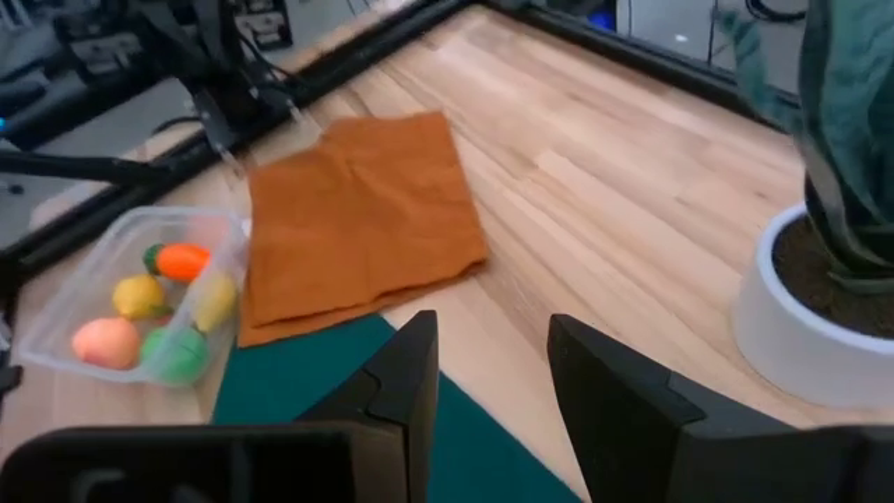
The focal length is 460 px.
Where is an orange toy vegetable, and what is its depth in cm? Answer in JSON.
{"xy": [175, 260], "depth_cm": 45.3}
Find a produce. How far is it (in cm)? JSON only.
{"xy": [215, 305], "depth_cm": 39.9}
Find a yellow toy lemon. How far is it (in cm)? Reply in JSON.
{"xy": [137, 298], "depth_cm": 43.3}
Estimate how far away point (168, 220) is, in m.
0.463
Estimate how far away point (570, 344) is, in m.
0.092
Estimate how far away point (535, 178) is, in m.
0.427
